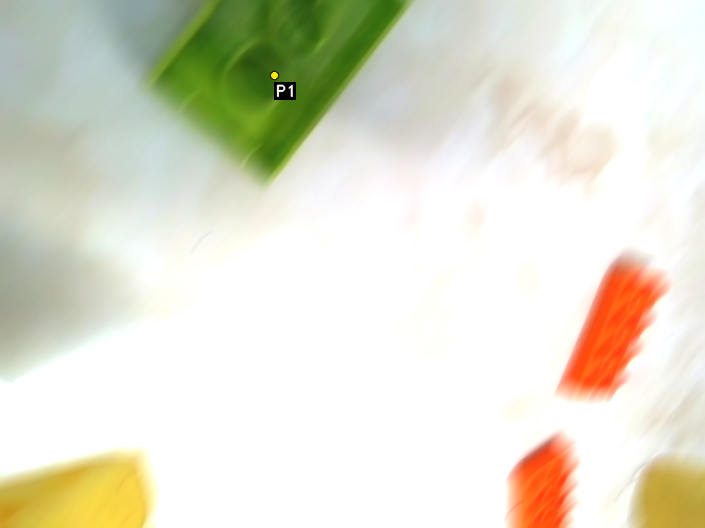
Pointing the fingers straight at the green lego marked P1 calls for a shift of 2.6 cm left and 7.0 cm up.
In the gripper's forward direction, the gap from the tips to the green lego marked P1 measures 4.7 cm.
